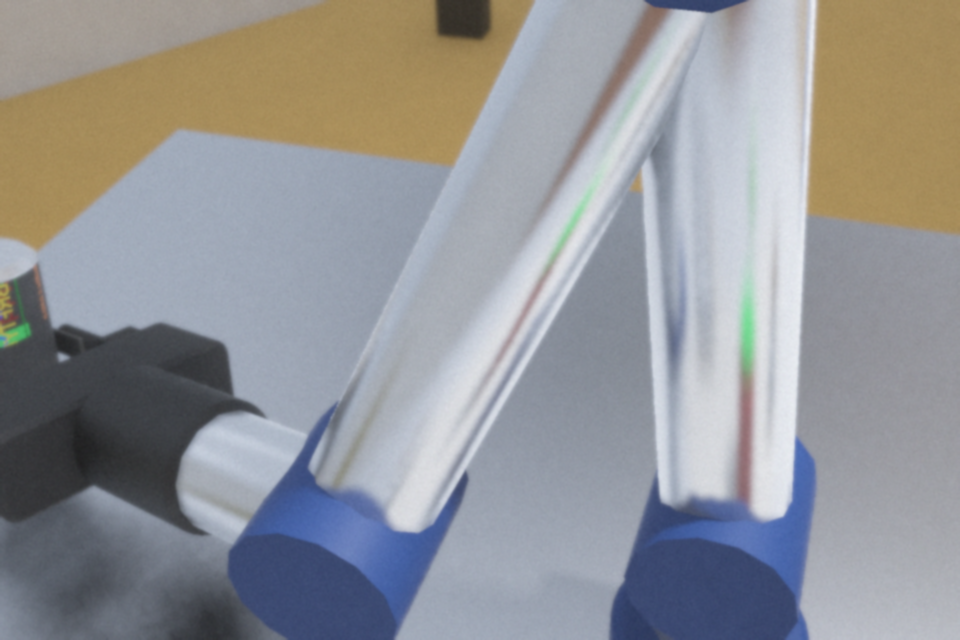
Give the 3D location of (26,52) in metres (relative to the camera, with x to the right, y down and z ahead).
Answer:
(-1.287, -0.759, 2.984)

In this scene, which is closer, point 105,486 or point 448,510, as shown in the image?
point 448,510

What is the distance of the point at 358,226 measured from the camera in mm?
777

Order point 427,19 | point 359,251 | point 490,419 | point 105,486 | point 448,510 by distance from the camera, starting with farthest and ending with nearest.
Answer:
point 427,19
point 359,251
point 105,486
point 448,510
point 490,419

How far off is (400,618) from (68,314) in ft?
1.45

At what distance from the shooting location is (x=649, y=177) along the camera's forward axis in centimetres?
31.8

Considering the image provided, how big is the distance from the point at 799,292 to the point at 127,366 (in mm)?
293

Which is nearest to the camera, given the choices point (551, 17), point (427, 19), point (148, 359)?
point (551, 17)

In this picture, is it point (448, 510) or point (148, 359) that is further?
point (148, 359)

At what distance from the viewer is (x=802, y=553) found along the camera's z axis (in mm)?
393

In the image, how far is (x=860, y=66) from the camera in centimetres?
298.2

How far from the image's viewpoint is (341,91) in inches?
116.89

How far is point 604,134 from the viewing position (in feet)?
0.93

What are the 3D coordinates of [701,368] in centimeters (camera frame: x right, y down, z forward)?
(7.2, 1.6, 34.2)

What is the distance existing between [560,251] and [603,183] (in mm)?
24

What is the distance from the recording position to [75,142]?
9.123ft

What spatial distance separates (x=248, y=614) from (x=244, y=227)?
0.35m

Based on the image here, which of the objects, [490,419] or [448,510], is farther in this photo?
[448,510]

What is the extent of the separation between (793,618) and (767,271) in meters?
0.14

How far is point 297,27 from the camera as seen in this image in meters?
3.35

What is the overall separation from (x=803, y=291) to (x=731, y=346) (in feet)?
1.27

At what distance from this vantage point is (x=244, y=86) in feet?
9.90

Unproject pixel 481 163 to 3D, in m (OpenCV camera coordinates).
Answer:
(0.000, -0.045, 0.299)
